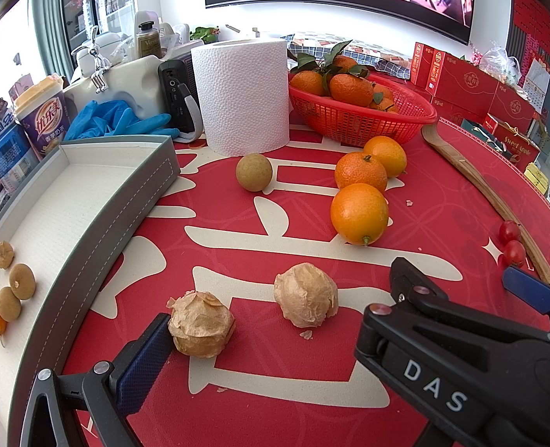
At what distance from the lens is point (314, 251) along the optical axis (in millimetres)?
138

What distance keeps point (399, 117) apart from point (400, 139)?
0.037 m

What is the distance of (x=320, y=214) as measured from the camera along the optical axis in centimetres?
15.8

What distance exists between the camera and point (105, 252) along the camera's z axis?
119 mm

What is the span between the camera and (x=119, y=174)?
188 millimetres

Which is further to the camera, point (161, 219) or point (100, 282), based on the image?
point (161, 219)

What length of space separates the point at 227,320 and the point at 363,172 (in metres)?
0.119

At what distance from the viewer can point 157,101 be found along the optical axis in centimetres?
21.2

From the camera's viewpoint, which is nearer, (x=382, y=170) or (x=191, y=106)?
(x=382, y=170)

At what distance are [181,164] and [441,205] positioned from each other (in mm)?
231

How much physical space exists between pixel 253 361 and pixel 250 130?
16.8 cm

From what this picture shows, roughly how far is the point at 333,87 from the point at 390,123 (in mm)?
60

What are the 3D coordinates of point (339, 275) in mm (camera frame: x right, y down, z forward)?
(36, 28, 127)

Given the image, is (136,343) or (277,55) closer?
(136,343)

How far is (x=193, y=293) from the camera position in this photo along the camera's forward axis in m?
0.095

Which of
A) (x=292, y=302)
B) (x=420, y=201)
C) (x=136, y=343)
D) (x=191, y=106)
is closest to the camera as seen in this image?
(x=136, y=343)

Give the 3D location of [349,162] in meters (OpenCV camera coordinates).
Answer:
(0.049, -0.041, 0.151)

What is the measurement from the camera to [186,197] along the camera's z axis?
17.2cm

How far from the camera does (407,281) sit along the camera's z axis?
0.096 meters

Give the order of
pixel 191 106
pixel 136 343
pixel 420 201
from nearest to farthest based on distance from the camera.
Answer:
pixel 136 343 → pixel 420 201 → pixel 191 106

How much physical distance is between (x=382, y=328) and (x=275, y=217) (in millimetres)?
105

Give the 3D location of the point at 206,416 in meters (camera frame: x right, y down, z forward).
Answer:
(-0.032, 0.085, 0.079)

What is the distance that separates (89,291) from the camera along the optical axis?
10.8cm
